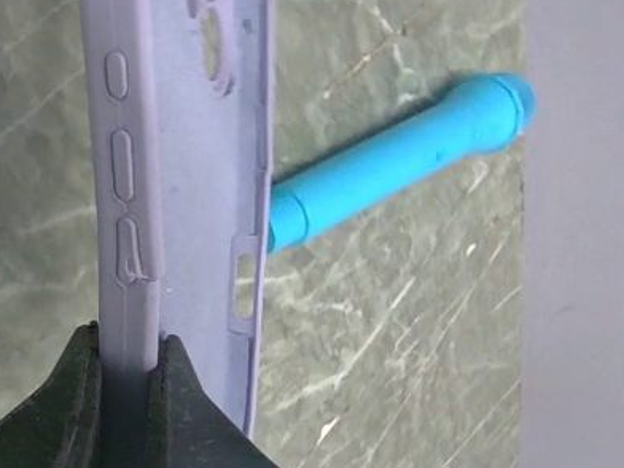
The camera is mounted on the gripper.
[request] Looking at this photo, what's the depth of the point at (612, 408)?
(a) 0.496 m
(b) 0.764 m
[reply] b
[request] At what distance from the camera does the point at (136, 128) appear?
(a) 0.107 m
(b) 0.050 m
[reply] a
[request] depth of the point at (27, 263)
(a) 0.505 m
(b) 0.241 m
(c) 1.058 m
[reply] b
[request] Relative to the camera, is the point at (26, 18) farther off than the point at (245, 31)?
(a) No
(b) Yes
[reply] b
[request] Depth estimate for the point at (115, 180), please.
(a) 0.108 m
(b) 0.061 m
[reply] a
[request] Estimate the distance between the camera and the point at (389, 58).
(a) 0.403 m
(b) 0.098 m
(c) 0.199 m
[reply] a
